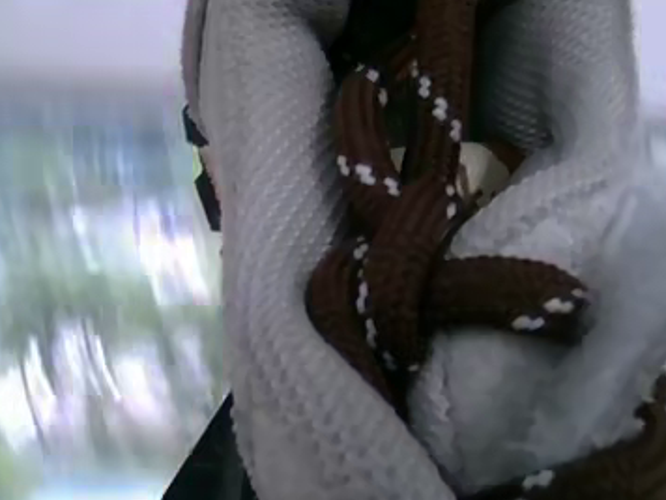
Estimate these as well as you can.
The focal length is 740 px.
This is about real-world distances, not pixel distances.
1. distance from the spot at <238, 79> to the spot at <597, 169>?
3.4 cm
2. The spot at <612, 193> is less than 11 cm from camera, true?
yes
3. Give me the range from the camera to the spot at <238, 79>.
7.1 cm
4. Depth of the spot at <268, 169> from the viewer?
6.6 cm
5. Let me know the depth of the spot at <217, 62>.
7.3 cm
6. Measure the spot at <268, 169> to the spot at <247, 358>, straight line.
1.7 cm
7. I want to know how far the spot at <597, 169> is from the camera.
6.3 cm
